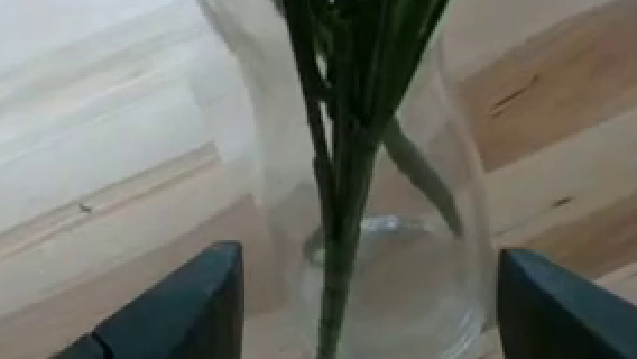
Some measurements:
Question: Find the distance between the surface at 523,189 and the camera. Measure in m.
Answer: 0.221

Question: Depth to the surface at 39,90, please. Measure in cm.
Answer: 28.0

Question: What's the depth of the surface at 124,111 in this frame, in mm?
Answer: 266

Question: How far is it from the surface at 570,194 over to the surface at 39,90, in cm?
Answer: 19.8

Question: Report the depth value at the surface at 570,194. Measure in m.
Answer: 0.217

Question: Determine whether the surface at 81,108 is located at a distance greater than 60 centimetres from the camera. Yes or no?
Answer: No.

